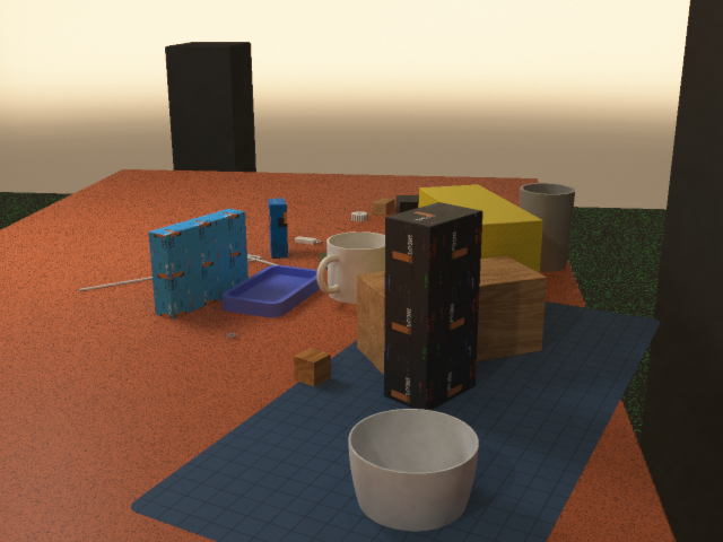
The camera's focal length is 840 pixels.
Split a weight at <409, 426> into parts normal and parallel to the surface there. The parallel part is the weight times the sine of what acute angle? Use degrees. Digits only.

85

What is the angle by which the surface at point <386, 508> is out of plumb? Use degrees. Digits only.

10

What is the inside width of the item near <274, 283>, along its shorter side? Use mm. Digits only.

78

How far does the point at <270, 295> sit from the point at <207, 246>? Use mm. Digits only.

113

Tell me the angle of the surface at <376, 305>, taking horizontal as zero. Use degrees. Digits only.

90

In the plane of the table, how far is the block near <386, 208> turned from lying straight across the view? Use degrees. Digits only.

65

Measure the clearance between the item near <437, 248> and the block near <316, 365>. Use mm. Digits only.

76

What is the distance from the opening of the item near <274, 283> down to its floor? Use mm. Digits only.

13

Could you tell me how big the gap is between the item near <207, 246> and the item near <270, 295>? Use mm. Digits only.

6

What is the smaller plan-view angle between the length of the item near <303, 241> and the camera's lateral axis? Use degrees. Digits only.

23

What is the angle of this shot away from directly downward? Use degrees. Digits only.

72

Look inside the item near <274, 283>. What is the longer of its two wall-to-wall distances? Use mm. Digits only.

143

